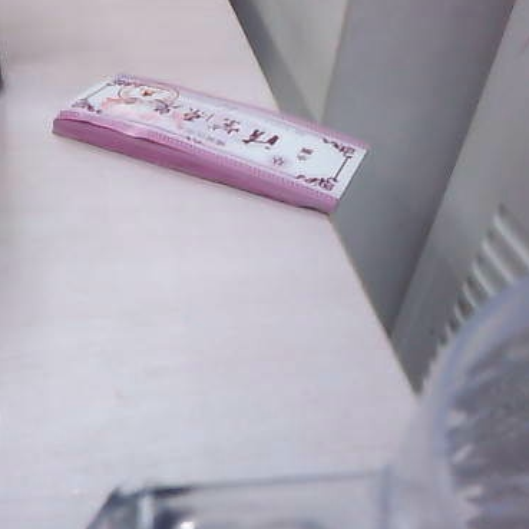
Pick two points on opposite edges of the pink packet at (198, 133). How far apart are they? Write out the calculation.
Physical size ≈ 13.0 cm
Edges: (78, 97), (352, 179)
Apparent size = √((352 - 78)² + (179 - 97)²) = 286 px
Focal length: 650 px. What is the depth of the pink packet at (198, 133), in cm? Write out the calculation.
Distance from the camera = focal length · physical size / apparent size = 650 · 13.0 / 286 = 29.5 cm
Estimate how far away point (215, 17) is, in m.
0.412
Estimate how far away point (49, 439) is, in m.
0.172
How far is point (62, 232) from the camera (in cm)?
23.8
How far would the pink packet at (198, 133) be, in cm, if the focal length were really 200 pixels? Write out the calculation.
Distance from the camera = focal length · physical size / apparent size = 200 · 13.0 / 286 = 9.1 cm
